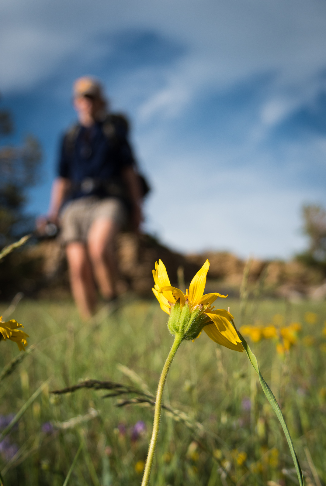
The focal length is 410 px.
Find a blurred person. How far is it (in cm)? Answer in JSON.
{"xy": [95, 195], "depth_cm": 281.0}
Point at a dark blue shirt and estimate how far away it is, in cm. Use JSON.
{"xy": [94, 157], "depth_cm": 288.9}
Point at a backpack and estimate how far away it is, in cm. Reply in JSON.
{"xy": [115, 136], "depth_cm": 285.0}
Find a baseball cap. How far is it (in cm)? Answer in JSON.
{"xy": [88, 87], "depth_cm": 294.0}
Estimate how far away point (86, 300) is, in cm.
284.2
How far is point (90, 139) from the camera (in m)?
2.953
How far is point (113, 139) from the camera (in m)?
2.849
